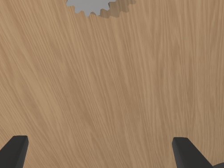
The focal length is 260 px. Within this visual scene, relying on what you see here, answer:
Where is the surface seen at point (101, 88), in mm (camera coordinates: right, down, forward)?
(-15, 6, 357)

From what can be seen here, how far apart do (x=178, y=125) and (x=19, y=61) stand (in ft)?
0.838

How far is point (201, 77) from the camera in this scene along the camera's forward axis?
0.348 meters

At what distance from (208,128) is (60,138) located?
9.41 inches

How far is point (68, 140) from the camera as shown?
42.5 centimetres

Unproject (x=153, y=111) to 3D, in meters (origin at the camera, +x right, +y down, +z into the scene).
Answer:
(0.062, 0.041, 0.386)

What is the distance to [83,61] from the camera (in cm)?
32.9

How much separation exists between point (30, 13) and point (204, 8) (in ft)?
0.641

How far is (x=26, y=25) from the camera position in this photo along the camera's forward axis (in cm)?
29.7

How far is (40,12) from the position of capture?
0.946 feet

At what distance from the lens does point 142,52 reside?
0.322m

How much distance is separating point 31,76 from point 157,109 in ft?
0.615

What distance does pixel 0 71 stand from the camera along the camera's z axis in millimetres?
338

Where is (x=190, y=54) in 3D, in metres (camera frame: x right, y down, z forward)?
(0.098, -0.037, 0.326)

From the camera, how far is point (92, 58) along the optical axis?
0.327 m

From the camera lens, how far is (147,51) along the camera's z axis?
12.67 inches
